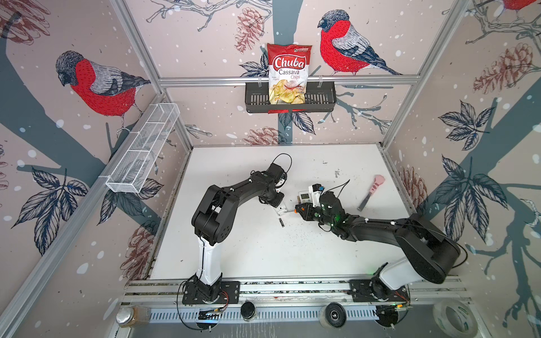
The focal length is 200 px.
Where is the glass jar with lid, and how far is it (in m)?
(126, 316), 0.611 m
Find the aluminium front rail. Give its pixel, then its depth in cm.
(270, 301), 73.4 cm
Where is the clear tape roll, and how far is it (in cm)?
(459, 319), 70.1 cm
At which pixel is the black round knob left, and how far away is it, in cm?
(248, 311), 62.3 cm
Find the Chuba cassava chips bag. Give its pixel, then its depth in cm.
(288, 65), 84.3 cm
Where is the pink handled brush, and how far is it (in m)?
(379, 179), 1.042 m
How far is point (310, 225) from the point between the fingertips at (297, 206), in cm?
11.2
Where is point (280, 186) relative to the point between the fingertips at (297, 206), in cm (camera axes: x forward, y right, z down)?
-3.6, -7.4, -9.3
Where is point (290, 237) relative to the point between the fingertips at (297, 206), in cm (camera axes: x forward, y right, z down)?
-0.4, -3.2, 13.1
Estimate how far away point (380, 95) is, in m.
1.03
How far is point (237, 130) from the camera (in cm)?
120.6
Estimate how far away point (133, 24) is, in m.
0.77
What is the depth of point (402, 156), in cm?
110.9
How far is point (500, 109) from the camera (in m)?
0.60
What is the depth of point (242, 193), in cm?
58.1
